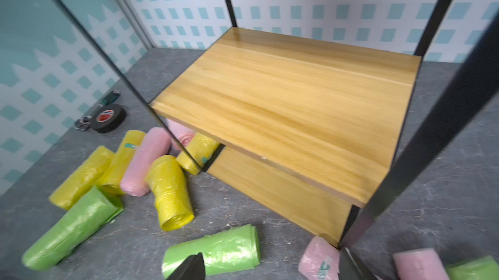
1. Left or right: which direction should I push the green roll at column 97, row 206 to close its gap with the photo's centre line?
right
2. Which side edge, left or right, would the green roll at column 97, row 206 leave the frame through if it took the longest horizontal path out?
right
